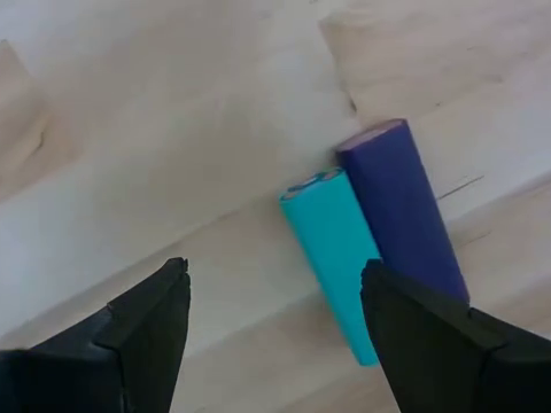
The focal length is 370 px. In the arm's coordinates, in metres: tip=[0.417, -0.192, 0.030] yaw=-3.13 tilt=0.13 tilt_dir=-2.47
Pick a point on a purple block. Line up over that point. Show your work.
Purple block: pixel (403, 207)
Going straight down, the gripper lands at: (260, 237)
Error right in the picture ≈ 0.047 m
Error up in the picture ≈ 0.014 m
Picture right, in the arm's axes = (cos(yaw), sin(yaw)) = (cos(-3.13), sin(-3.13)) = (-1.000, -0.012)
Picture up, in the arm's axes = (-sin(yaw), cos(yaw)) = (0.012, -1.000)
Move = error right · picture right + error up · picture up = 0.047 · (-1.000, -0.012) + 0.014 · (0.012, -1.000) = (-0.047, -0.015) m
Target = tip + move = (0.417, -0.192) + (-0.047, -0.015) = (0.370, -0.207) m
Length of the move = √((-0.047)² + (-0.015)²) = 0.049 m
Lined up already (within 0.02 m)? 0.049 ≥ 0.02, so no
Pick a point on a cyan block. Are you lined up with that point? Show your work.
Cyan block: pixel (334, 258)
Going straight down, the gripper lands at: (260, 237)
Error right in the picture ≈ 0.024 m
Error up in the picture ≈ -0.004 m
Picture right, in the arm's axes = (cos(yaw), sin(yaw)) = (cos(-3.13), sin(-3.13)) = (-1.000, -0.012)
Picture up, in the arm's axes = (-sin(yaw), cos(yaw)) = (0.012, -1.000)
Move = error right · picture right + error up · picture up = 0.024 · (-1.000, -0.012) + (-0.004) · (0.012, -1.000) = (-0.024, 0.004) m
Target = tip + move = (0.417, -0.192) + (-0.024, 0.004) = (0.393, -0.188) m
Length of the move = √((-0.024)² + 0.004²) = 0.024 m
Lined up (within 0.02 m)? 0.024 ≥ 0.02, so no
